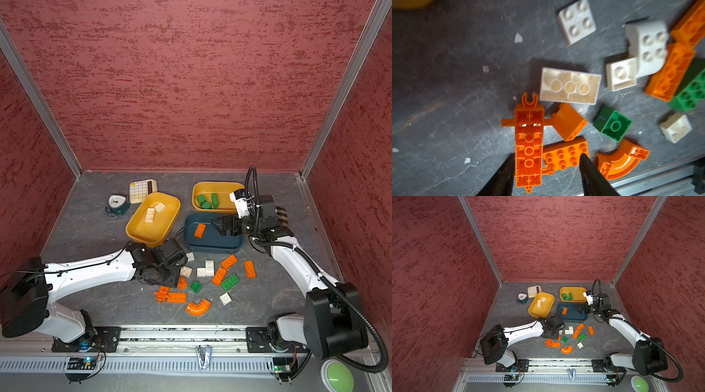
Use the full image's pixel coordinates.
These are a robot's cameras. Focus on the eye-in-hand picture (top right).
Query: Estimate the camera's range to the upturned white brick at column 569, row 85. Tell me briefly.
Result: That's 11.9cm.
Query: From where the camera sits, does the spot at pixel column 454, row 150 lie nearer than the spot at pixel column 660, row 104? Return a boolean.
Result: true
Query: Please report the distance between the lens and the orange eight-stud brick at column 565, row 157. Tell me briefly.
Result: 15.4cm or so.
